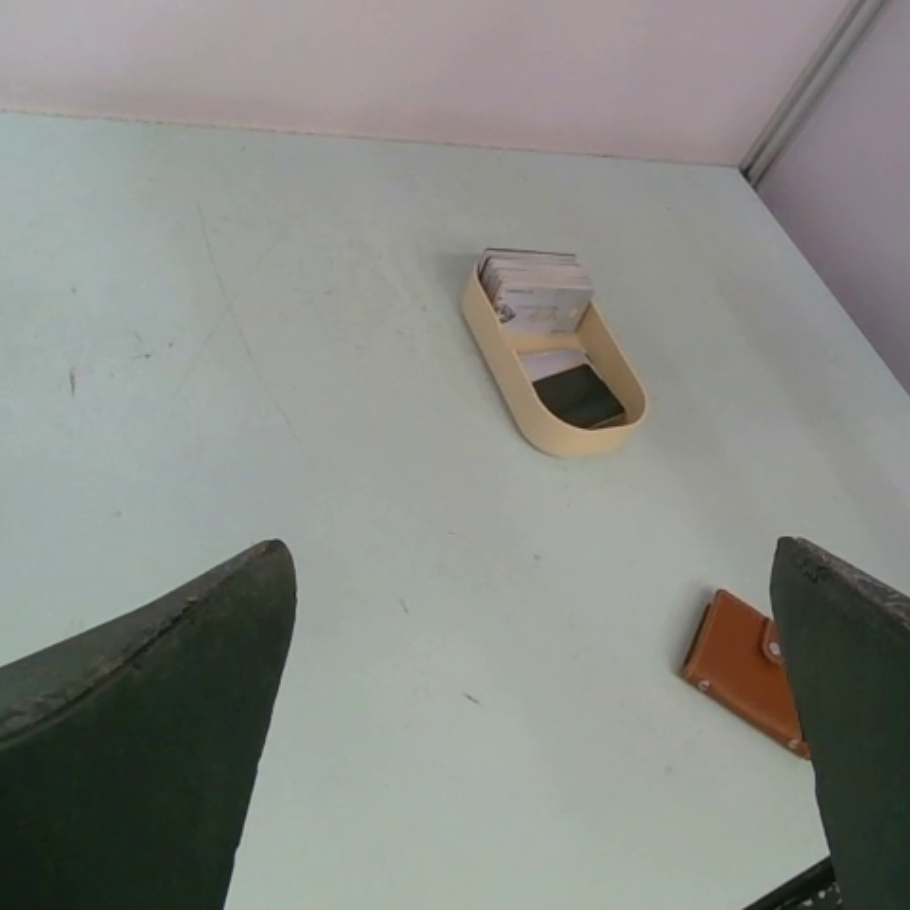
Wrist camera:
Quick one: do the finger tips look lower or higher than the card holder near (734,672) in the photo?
Higher.
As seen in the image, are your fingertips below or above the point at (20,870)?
Above.
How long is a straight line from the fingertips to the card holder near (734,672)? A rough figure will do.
45cm.
